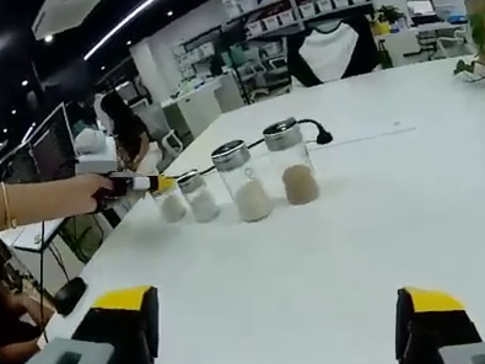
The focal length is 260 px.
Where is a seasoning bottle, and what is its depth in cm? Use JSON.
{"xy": [232, 162], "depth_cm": 35.9}
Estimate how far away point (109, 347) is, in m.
0.056
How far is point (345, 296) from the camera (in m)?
0.240
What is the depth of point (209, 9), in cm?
449.2
